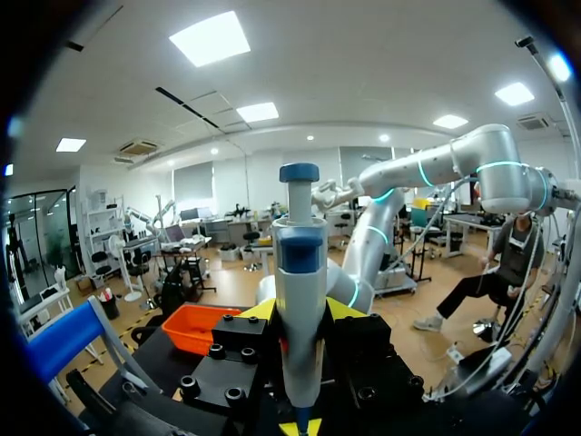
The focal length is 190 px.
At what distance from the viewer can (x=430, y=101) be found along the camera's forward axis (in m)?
2.002

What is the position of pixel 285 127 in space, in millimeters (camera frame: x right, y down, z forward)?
(-276, -1938, 3383)

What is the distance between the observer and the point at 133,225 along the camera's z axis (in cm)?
343.8

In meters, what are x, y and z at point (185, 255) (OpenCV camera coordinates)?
(-1.125, 0.278, 1.653)

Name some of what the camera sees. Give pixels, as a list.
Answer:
- pipette (299, 290)

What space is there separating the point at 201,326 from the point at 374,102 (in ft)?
11.017

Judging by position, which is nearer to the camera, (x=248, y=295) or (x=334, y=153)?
(x=248, y=295)

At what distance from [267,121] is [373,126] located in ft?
6.876

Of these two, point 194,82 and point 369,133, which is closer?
point 194,82

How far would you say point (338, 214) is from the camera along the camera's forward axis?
4681 mm

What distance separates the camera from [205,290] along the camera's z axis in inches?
94.08

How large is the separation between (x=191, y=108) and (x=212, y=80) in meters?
0.758

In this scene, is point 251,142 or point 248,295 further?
point 251,142

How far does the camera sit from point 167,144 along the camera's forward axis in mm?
3134

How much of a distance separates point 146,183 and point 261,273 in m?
4.592

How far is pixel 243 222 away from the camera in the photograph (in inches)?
155.70

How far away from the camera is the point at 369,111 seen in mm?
2778

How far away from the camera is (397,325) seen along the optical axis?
1.426m
